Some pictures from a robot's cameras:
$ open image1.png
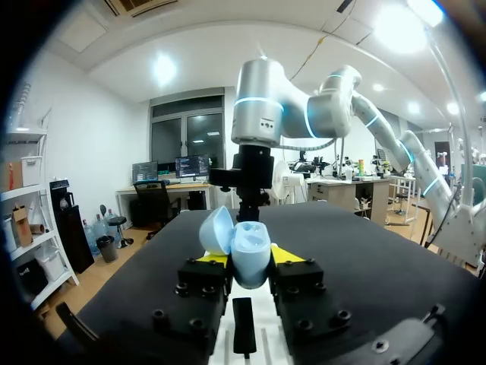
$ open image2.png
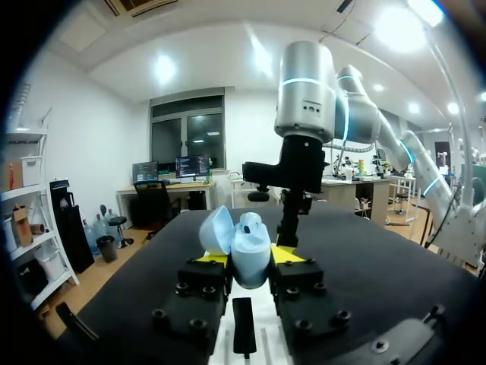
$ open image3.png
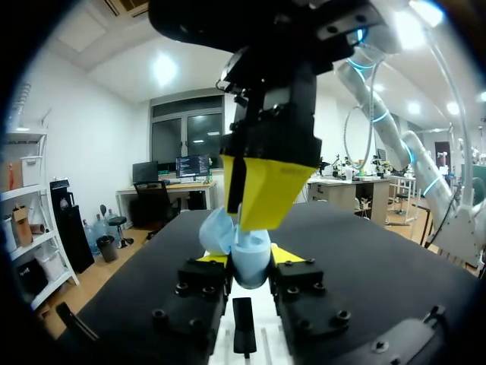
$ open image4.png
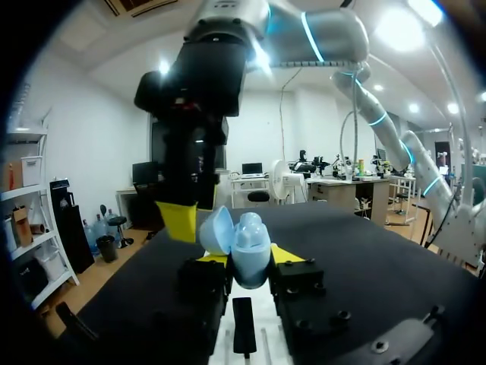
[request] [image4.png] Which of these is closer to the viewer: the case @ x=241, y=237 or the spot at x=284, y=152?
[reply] the case @ x=241, y=237
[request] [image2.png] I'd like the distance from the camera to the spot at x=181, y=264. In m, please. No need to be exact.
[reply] ~0.3 m
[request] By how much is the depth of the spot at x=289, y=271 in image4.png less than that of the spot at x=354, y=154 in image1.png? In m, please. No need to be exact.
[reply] 2.7 m
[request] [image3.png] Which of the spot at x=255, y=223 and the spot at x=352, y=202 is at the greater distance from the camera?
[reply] the spot at x=352, y=202
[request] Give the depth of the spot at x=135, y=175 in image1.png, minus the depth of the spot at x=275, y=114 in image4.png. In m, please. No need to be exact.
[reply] -0.5 m
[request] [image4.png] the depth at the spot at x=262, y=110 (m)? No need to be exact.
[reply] ~2.7 m
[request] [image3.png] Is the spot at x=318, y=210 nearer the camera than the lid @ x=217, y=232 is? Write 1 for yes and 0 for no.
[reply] 0
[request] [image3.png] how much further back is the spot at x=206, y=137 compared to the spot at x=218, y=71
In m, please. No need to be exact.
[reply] ~0.8 m
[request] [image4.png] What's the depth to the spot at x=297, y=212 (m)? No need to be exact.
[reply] ~0.6 m
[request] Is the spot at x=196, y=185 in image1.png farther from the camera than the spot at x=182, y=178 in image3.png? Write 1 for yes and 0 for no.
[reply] 0
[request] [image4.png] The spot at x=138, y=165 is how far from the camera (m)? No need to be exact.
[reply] ~2.2 m
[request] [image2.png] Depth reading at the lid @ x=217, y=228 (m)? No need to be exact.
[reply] ~0.1 m
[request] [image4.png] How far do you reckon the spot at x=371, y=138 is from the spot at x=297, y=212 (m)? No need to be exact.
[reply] ~3.7 m
